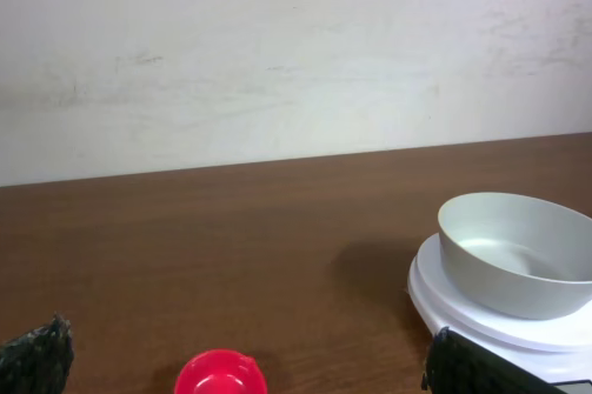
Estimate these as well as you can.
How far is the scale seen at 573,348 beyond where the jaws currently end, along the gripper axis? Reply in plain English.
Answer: Projected onto the approach axis, the distance from the fingertips to the scale seen at 573,348 comes to 4.7 in.
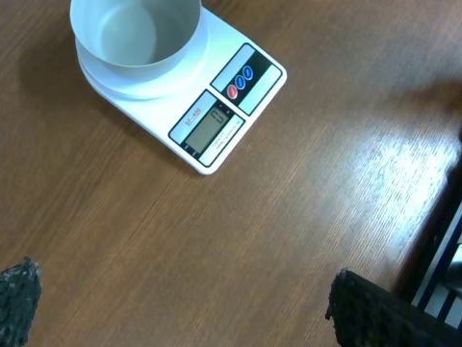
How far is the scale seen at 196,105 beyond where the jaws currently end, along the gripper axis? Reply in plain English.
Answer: Projected onto the approach axis, the distance from the fingertips to the scale seen at 196,105 comes to 10.2 in.
